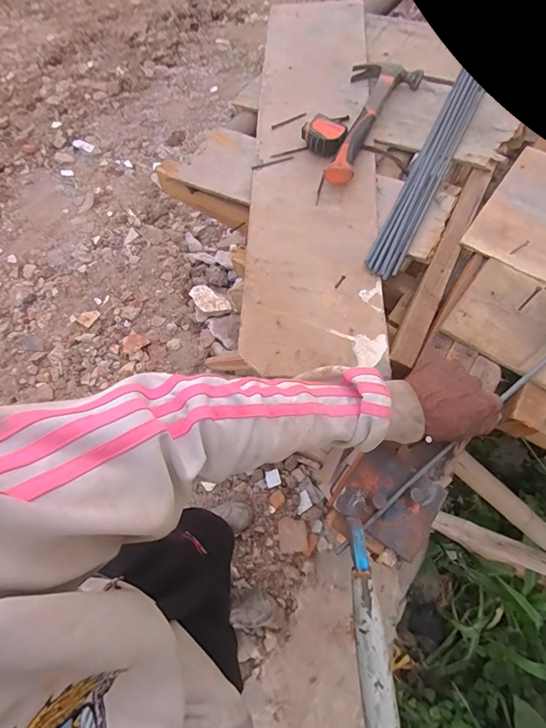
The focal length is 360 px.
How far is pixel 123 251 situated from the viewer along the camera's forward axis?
74.02 inches

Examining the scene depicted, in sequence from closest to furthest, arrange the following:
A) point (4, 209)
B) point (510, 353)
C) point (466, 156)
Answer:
point (510, 353) → point (466, 156) → point (4, 209)

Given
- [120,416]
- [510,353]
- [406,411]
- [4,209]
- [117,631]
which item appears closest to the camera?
[117,631]

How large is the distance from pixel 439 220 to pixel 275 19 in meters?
0.668

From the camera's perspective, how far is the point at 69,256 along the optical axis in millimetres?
1848

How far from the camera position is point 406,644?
1.562m

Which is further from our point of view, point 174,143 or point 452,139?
point 174,143

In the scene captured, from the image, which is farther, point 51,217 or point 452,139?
point 51,217

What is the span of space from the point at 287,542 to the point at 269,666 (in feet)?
1.208

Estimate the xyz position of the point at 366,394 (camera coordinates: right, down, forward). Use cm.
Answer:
(8.9, 2.9, 34.7)

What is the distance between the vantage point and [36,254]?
1.896 m

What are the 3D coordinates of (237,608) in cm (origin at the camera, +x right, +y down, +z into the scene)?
(-11.4, 78.5, 116.7)

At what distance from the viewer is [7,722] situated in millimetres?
154

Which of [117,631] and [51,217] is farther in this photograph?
[51,217]

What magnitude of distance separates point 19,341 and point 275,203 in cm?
162.8

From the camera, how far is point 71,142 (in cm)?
225.6

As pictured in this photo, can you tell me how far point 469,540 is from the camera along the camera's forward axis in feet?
3.333

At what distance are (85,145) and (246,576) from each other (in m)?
2.568

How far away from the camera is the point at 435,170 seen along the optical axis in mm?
615

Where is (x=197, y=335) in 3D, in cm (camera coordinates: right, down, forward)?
(-34.6, -13.1, 166.8)

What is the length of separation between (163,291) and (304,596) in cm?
141.5

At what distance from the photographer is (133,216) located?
2.008 metres

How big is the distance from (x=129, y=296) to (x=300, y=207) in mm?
1403
